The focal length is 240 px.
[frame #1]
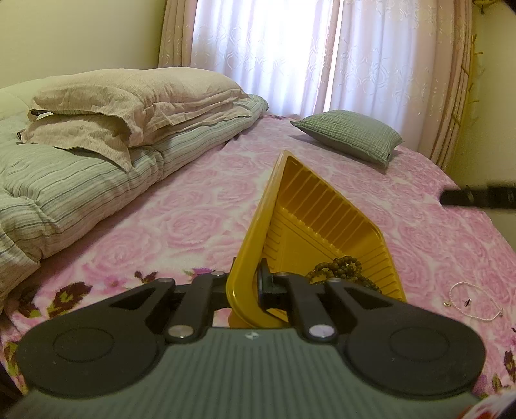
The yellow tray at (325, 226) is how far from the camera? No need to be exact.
35 centimetres.
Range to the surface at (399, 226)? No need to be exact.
46 centimetres.
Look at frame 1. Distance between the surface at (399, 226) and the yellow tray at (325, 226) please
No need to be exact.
24 centimetres.
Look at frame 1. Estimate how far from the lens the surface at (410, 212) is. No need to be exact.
53 centimetres.
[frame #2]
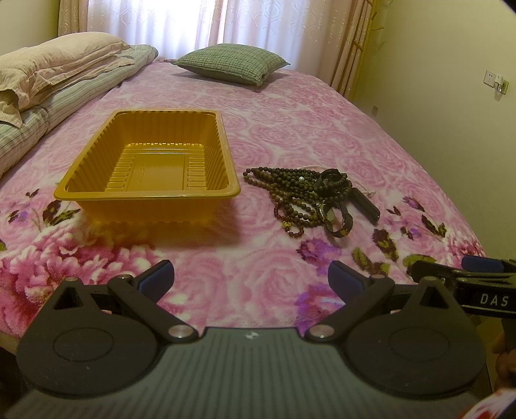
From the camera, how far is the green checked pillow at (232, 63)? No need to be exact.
86 centimetres.
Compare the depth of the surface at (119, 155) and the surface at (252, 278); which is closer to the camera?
The surface at (252, 278).
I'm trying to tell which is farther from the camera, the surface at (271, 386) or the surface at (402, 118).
The surface at (402, 118).
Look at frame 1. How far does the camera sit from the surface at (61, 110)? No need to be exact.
39 centimetres.
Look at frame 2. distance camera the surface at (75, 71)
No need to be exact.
49 centimetres.
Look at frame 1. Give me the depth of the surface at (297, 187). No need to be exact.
34 centimetres.
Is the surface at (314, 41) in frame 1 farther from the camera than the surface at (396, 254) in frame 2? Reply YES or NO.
YES.
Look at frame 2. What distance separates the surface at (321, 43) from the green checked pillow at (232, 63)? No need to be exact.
128 centimetres.
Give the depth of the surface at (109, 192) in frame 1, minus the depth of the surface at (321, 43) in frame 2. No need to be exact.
-133 centimetres.
